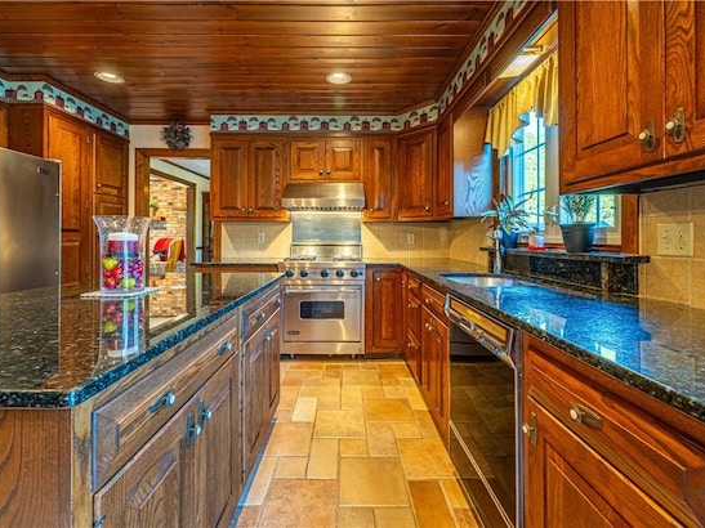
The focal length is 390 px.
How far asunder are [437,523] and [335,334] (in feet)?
7.42

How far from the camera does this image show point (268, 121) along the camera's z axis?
4.07 metres

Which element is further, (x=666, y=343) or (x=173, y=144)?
(x=173, y=144)

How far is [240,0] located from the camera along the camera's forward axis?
222 centimetres

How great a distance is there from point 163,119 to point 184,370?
420 centimetres

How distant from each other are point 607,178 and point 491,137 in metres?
2.01

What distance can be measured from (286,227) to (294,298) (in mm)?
1001

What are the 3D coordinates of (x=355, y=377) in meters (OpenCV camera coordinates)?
(0.02, 0.98, 3.33)

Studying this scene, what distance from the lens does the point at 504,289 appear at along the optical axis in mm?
1855

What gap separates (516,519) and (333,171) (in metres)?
3.45

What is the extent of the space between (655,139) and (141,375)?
4.31 ft

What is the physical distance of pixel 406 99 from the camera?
3.75 m

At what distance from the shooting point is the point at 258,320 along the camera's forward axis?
1.89m

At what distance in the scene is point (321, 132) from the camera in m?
4.09

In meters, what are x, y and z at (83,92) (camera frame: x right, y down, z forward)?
(-2.50, -1.60, 3.53)

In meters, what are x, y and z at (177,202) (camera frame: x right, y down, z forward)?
(-3.70, -1.29, 8.09)

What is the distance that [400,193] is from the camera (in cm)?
407

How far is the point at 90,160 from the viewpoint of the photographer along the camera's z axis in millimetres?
3735

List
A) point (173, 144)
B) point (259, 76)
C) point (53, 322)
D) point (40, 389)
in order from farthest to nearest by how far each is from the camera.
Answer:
1. point (173, 144)
2. point (259, 76)
3. point (53, 322)
4. point (40, 389)

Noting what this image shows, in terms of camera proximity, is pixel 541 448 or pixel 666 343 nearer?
pixel 666 343

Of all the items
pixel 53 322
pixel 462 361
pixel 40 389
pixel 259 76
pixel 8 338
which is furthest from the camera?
pixel 259 76

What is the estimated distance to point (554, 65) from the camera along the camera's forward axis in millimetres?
2142

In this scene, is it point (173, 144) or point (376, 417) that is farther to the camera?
point (173, 144)
